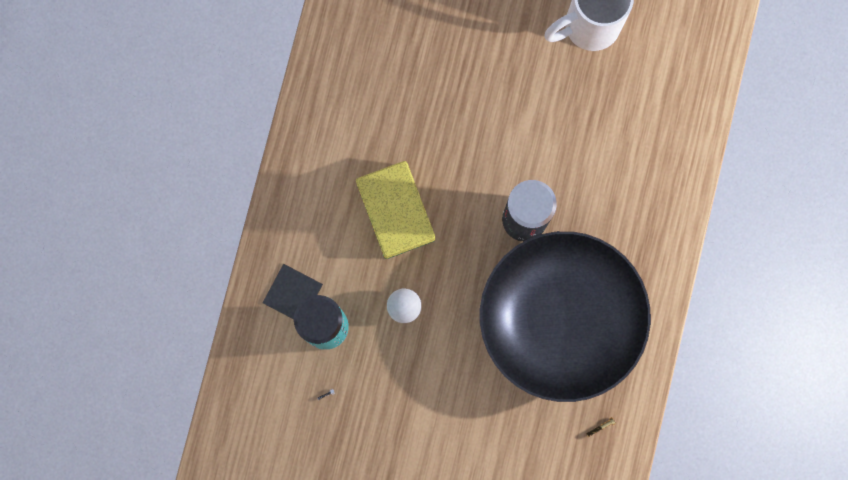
Could you check if the can @ column 321, row 322 is closer to the camera than 300 centimetres? -> Yes.
How far away does the spot at column 34, row 98 sit from the point where this was shot? Measure in centimetres. Say it as you would aloud. -> Two hundred seventy centimetres.
Compute the depth of the ball @ column 404, row 305 in camera coordinates. Measure in centimetres. Say it as you would aloud. -> One hundred seventy-two centimetres.
